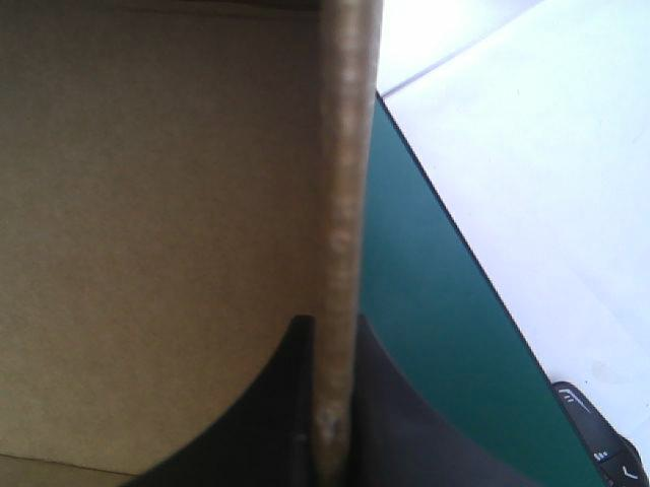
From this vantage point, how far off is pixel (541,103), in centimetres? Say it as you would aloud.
twenty-nine centimetres
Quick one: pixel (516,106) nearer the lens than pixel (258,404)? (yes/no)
no
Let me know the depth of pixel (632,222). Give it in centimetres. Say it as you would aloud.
twenty-nine centimetres
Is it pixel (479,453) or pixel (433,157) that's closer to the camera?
pixel (479,453)
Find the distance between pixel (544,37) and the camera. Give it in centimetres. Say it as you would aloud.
twenty-nine centimetres
